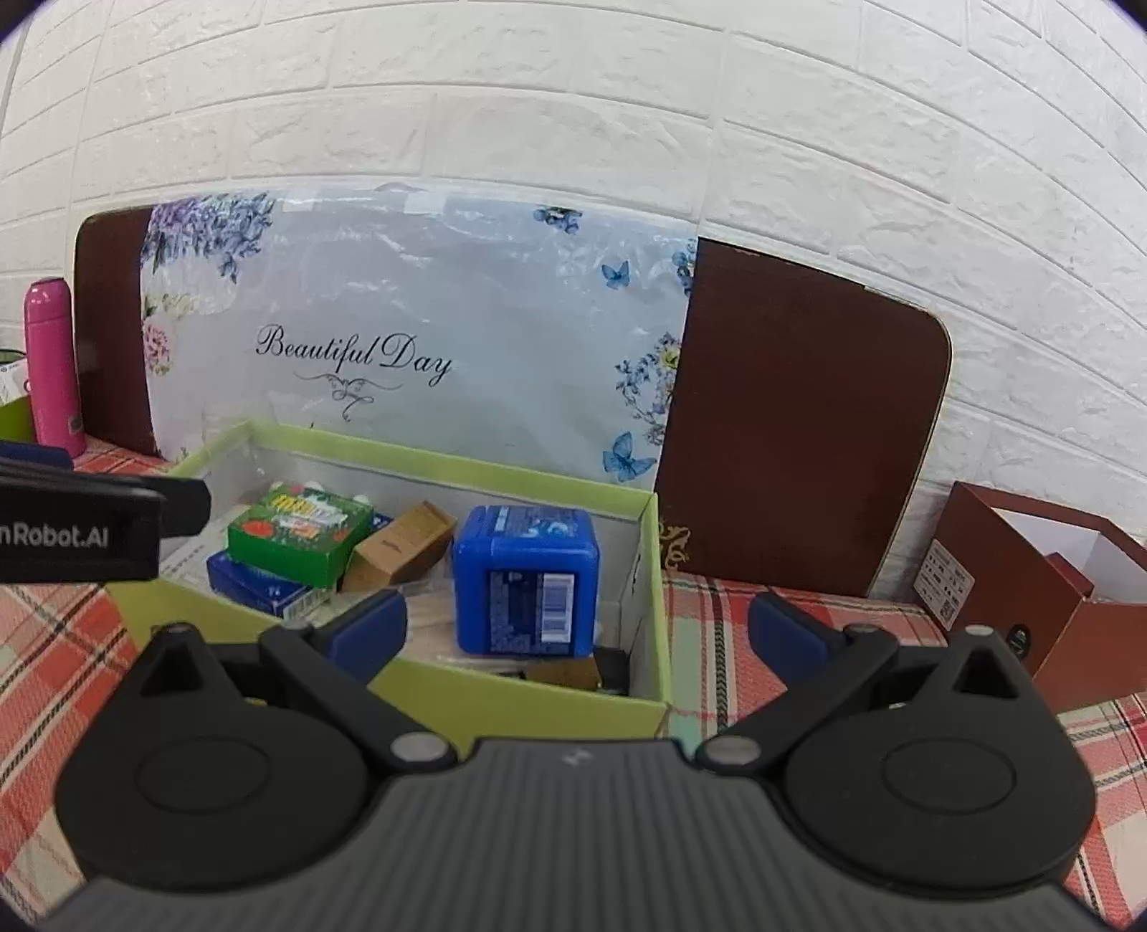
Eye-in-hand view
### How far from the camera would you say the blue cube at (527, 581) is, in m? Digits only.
0.204

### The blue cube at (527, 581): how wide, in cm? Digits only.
5.8

